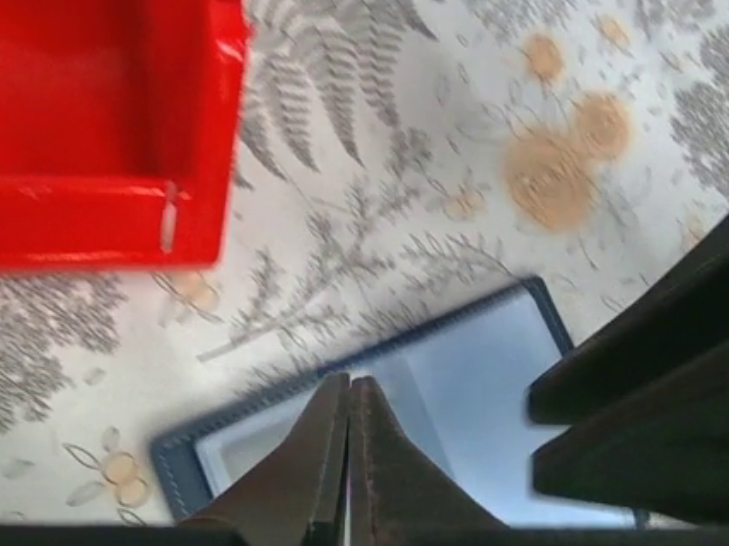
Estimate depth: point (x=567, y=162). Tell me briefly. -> It's about 308 mm away.
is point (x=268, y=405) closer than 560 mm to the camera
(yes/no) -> Yes
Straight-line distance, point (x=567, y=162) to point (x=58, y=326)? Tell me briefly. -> Estimated: 207 mm.
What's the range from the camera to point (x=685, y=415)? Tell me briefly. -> Somewhere near 155 mm.
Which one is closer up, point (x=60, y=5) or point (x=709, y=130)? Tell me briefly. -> The closer one is point (x=60, y=5).
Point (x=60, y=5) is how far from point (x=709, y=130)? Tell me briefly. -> I'd say 283 mm.
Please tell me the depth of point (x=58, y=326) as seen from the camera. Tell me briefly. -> Maybe 218 mm.
